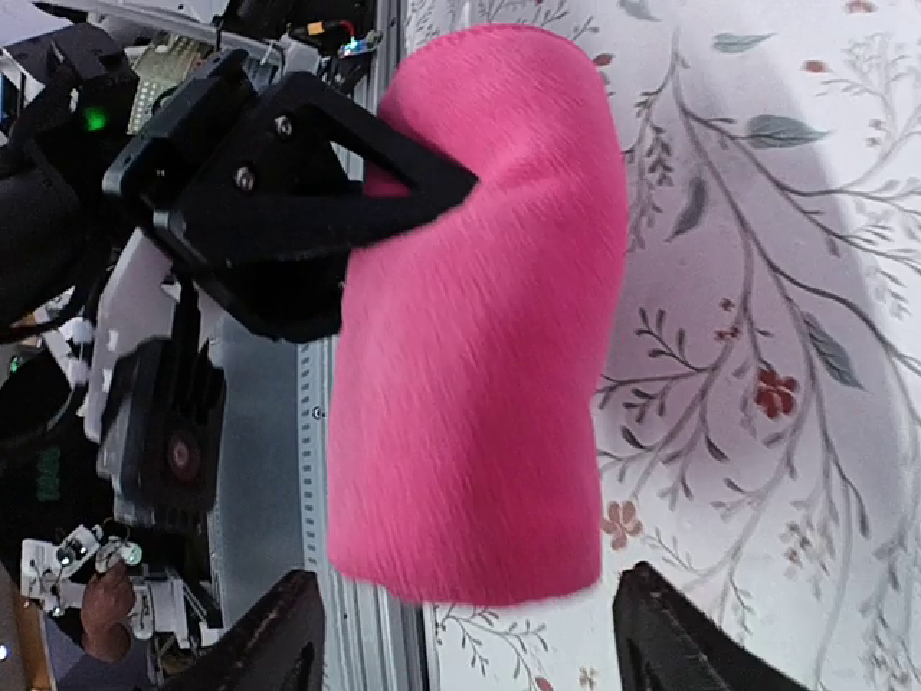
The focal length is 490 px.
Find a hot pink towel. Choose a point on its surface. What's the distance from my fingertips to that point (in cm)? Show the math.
Where the fingertips would meet: at (469, 593), depth ≈ 9.3 cm
Hot pink towel: at (465, 495), depth ≈ 9.0 cm
Ahead = object depth - fingertip depth = 9.0 - 9.3 = -0.3 cm
Right of the fingertips ≈ -0.1 cm
Down from the fingertips ≈ -2.3 cm
Total distance = √(ahead² + right² + down²) = √((-0.3)² + (-0.1)² + (-2.3)²) = 2.3 cm
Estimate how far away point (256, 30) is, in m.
0.377
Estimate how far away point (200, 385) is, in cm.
13.6
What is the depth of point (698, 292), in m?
0.156
